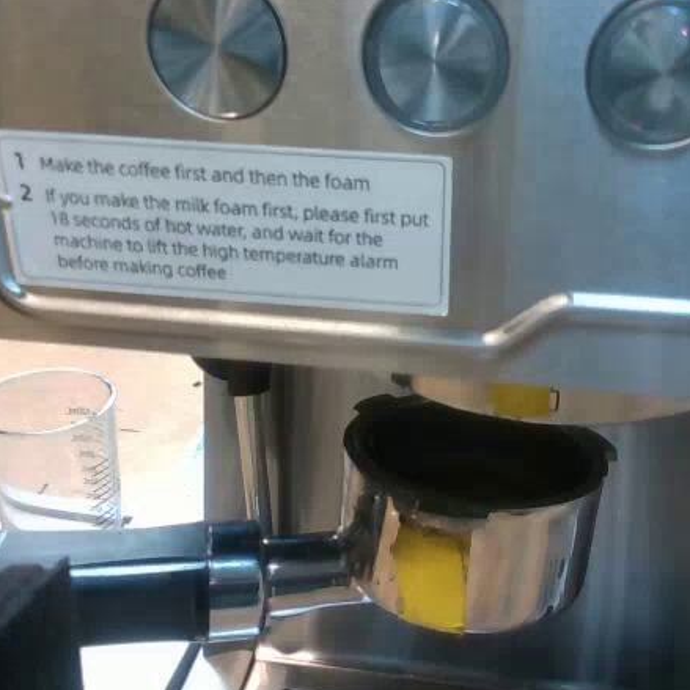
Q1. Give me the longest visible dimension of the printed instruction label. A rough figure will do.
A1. 7cm.

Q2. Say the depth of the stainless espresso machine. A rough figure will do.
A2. 15cm.

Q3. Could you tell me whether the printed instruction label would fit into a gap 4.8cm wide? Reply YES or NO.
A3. YES.

